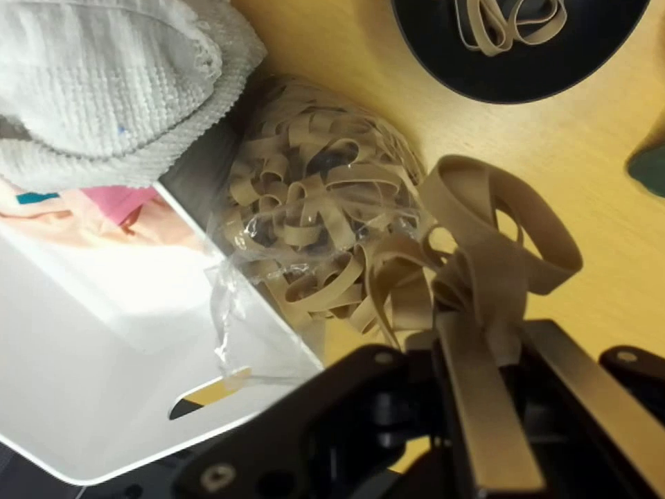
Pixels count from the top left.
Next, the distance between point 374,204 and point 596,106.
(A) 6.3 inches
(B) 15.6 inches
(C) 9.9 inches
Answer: C
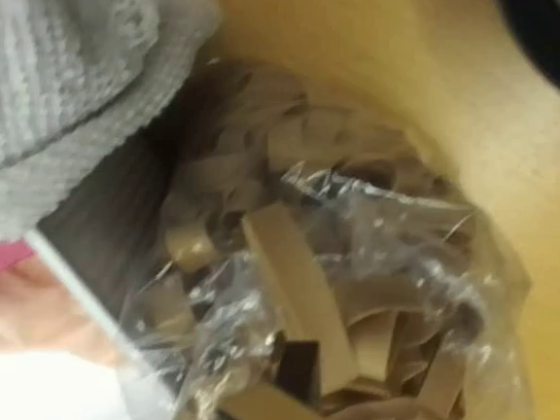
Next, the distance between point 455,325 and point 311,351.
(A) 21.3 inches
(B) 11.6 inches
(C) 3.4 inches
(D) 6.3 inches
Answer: C
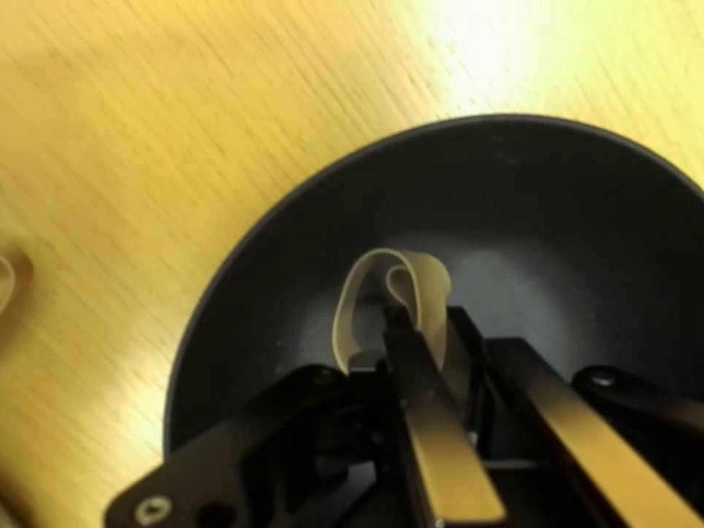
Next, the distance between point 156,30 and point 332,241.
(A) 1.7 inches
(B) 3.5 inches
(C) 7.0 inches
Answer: B
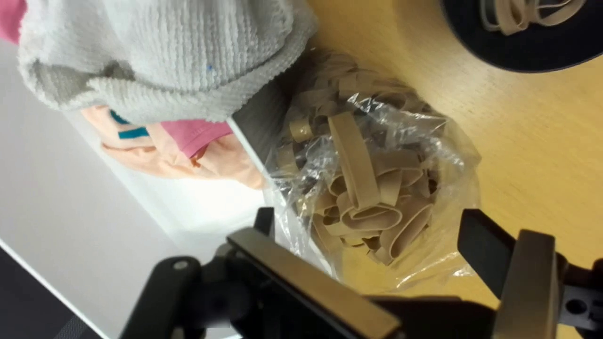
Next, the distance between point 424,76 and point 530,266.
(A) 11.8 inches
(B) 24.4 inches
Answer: A
